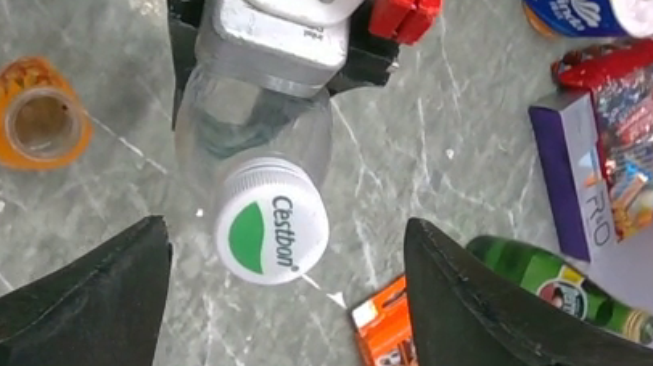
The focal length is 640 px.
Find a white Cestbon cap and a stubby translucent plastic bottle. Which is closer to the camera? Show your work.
White Cestbon cap: at (271, 214), depth: about 17.1 cm
Stubby translucent plastic bottle: at (253, 143), depth: about 20.8 cm
Compare the depths: 17.1 < 20.8
Closer to the camera: white Cestbon cap
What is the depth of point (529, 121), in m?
0.667
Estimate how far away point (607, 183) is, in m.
0.687
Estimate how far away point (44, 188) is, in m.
0.434
